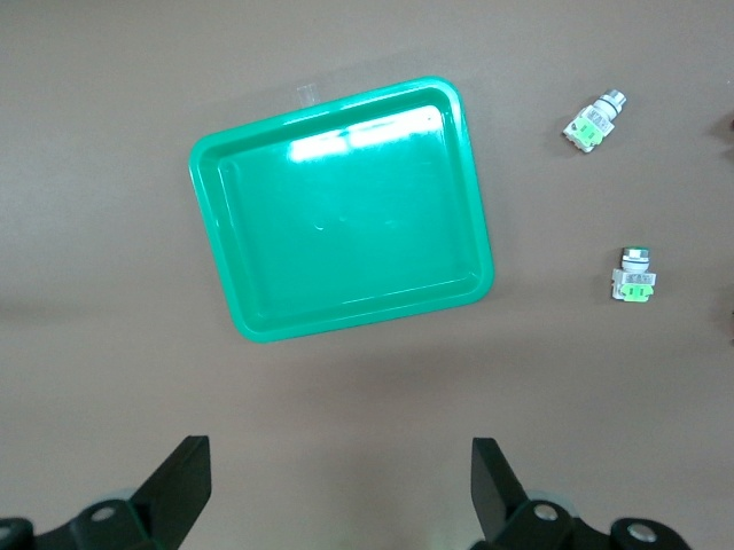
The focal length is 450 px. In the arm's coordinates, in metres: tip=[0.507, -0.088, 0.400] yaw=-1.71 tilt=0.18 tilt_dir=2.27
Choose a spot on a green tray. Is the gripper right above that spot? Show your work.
Green tray: pixel (345, 206)
Going straight down, the gripper lands at: (401, 257)
Error right in the image ~ -0.070 m
Error up in the image ~ 0.065 m
Image right, in the arm's axes = (cos(yaw), sin(yaw)) = (cos(-1.71), sin(-1.71)) = (-0.139, -0.990)
Image up, in the arm's axes = (-sin(yaw), cos(yaw)) = (0.990, -0.139)
Move = error right * image right + error up * image up = -0.070 * (-0.139, -0.990) + 0.065 * (0.990, -0.139) = (0.074, 0.060) m
Target = tip + move = (0.507, -0.088) + (0.074, 0.060) = (0.581, -0.028) m
Length of the move = sqrt(0.074**2 + 0.060**2) = 0.095 m
Lined up (within 0.02 m)? 0.095 >= 0.02, so no
